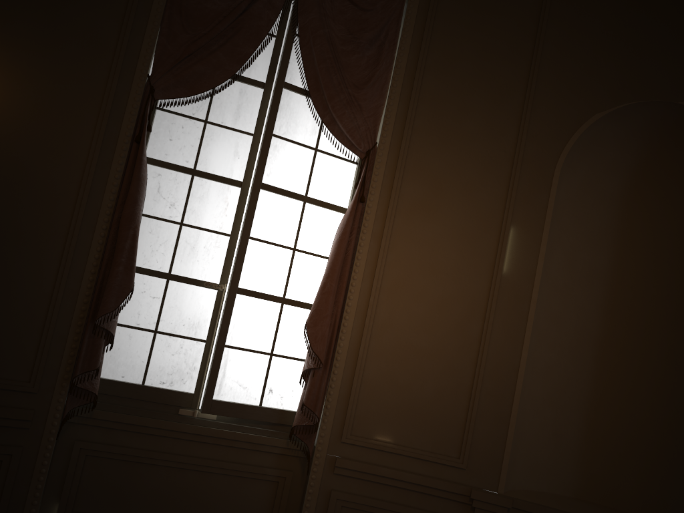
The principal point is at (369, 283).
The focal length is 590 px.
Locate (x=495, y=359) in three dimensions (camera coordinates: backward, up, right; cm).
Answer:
(-327, -42, 70)

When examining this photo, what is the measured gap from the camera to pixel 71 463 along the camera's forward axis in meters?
3.17

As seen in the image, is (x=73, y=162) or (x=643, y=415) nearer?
(x=73, y=162)

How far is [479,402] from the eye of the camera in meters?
3.26

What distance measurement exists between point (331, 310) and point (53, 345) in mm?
1411

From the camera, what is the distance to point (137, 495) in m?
3.28

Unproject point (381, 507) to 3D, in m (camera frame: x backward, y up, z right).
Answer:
(-3.22, -1.21, 0.06)

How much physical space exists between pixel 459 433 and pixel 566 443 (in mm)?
720

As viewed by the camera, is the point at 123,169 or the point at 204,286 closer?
the point at 123,169

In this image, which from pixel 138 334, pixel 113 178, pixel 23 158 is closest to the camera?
pixel 23 158

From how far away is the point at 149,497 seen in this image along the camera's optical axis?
3292 mm

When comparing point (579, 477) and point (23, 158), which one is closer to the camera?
point (23, 158)

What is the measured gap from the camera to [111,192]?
10.0 ft

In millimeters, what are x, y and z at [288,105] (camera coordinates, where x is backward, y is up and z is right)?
(-3505, 1053, -476)

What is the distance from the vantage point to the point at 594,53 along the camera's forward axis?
3.40 meters

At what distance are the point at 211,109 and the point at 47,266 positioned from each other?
128cm

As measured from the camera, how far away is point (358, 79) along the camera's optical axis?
3.48 metres

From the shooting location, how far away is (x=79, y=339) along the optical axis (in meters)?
2.99

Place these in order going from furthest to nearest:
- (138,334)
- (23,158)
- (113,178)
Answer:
(138,334), (113,178), (23,158)

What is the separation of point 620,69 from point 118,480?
362cm

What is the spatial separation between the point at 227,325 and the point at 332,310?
60 centimetres

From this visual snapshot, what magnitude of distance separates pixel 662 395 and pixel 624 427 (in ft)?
0.93

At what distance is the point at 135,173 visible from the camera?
9.92ft
